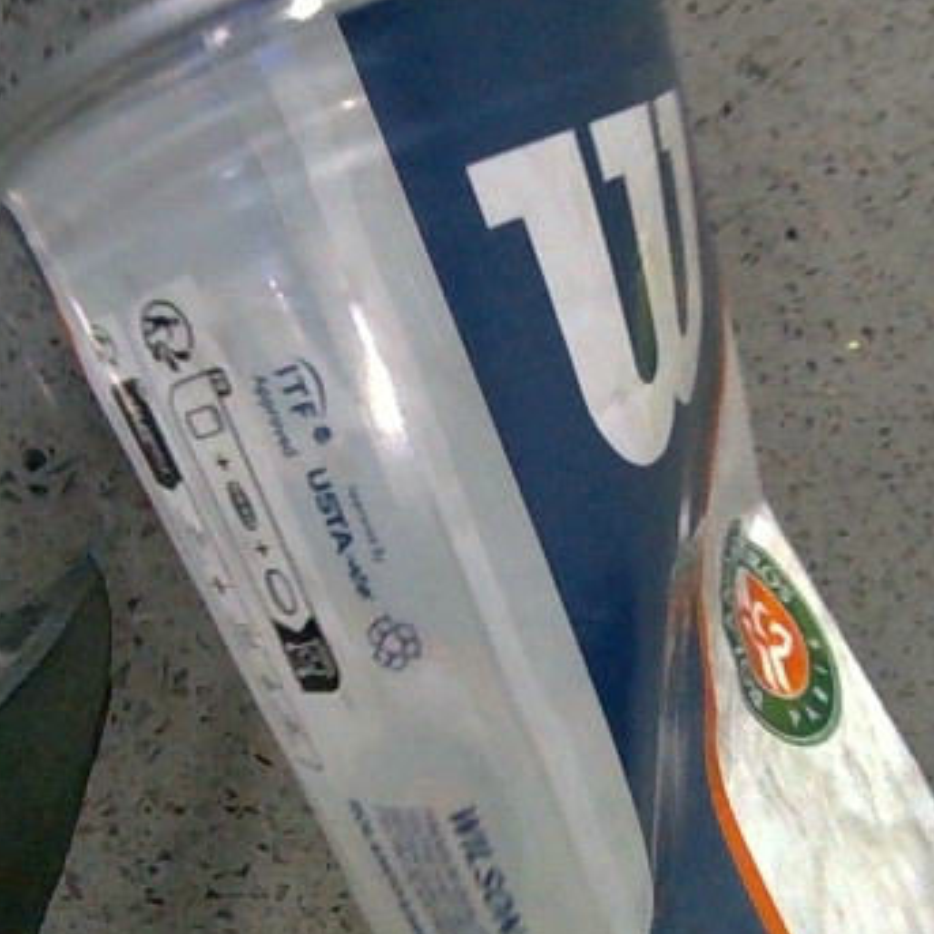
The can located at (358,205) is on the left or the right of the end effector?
left
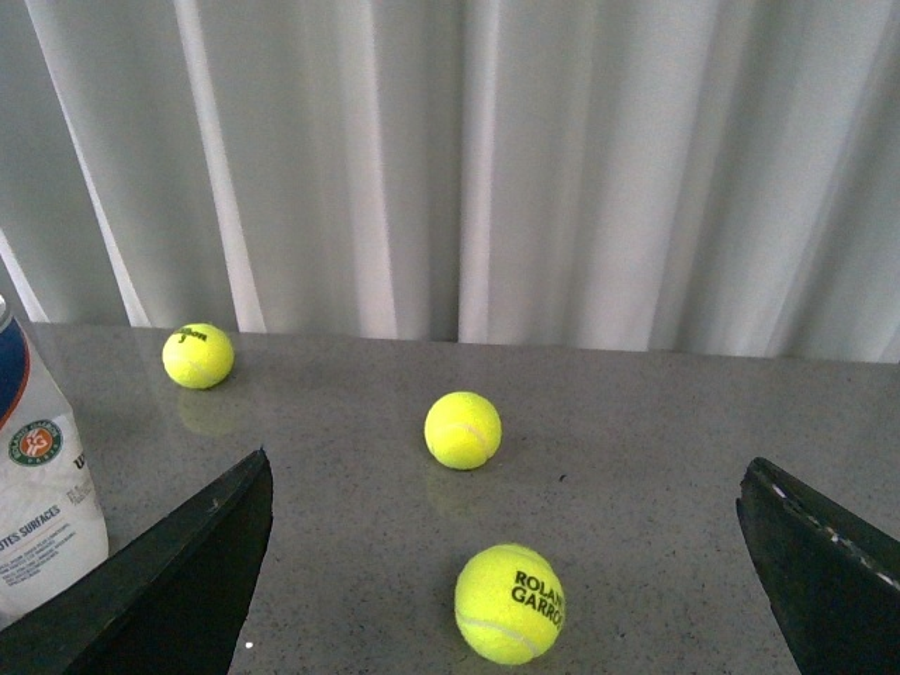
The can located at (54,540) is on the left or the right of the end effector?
left
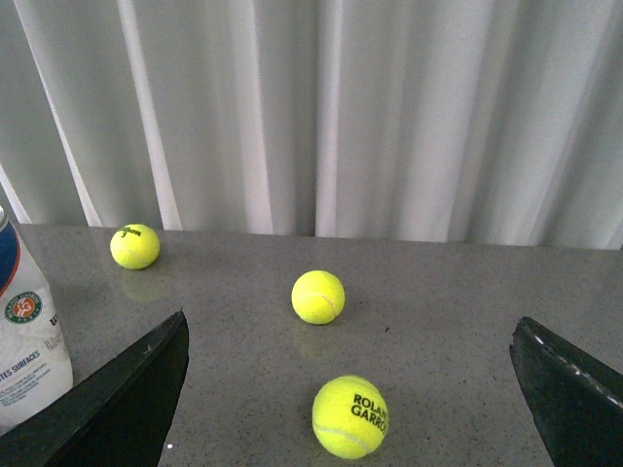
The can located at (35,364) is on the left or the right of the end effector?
left
